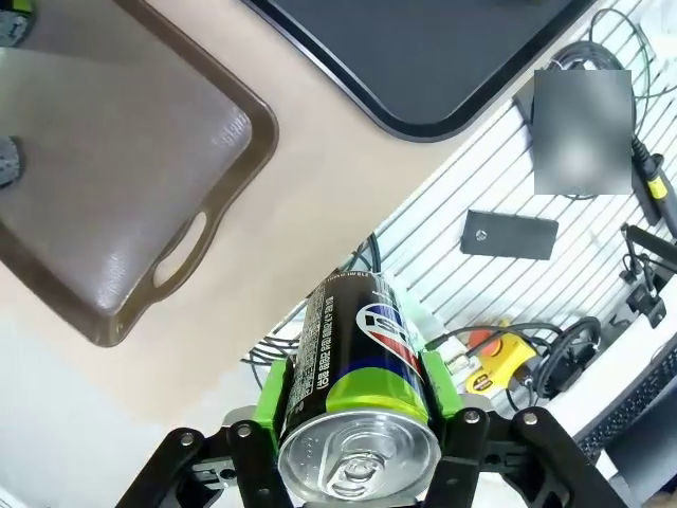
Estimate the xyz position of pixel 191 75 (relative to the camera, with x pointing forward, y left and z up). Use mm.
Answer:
(267, 117, 146)

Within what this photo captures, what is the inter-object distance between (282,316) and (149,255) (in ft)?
0.460

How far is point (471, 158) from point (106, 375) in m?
0.529

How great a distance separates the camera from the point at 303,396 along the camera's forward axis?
0.112 m

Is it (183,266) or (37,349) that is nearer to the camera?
(183,266)

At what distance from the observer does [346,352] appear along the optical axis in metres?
0.123

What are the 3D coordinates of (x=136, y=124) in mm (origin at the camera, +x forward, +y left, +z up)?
(276, 168, 112)

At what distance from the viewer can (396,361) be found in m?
0.121

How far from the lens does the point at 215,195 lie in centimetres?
30.3

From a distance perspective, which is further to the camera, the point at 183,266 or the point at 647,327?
the point at 647,327

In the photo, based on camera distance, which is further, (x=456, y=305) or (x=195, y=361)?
(x=456, y=305)

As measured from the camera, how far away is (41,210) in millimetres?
292

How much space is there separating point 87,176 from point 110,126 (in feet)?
0.169

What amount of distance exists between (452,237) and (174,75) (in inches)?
15.55

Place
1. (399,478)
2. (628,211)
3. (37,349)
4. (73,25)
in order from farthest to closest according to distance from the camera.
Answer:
(628,211)
(37,349)
(73,25)
(399,478)

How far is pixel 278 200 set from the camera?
0.320 metres

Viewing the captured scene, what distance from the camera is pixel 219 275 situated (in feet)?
1.124

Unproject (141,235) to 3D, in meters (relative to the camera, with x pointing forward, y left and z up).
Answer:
(0.314, 0.177, 0.021)

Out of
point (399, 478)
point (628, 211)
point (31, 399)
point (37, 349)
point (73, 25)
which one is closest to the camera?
point (399, 478)

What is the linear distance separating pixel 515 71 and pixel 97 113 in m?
0.365

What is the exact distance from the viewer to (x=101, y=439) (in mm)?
431

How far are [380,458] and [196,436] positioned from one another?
2.14 inches

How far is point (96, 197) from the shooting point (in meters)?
0.295
